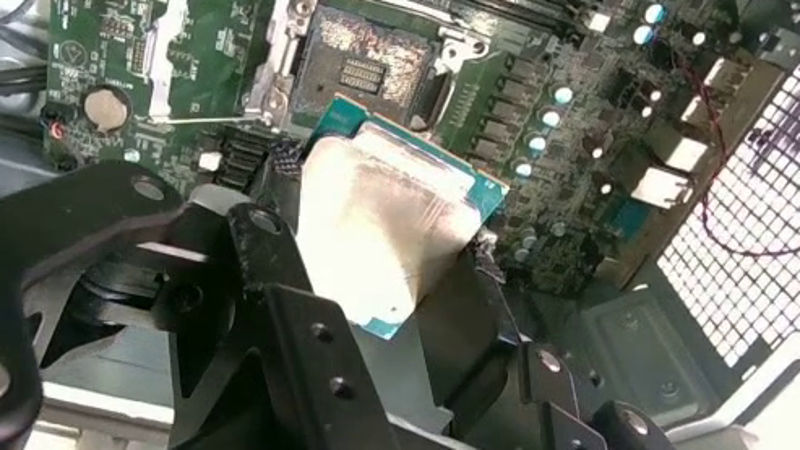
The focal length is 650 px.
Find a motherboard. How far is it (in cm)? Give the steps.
Position in the image: (529, 23)
Opposite edges: (49, 86), (739, 86)
Apparent size = 739 - 49 = 690 px
Actual size ~ 31.9 cm
Depth = focal length * actual size / apparent size = 650 * 31.9 / 690 = 30.1 cm
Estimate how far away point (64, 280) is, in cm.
8.4
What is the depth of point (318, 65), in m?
0.296
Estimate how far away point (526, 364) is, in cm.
11.5
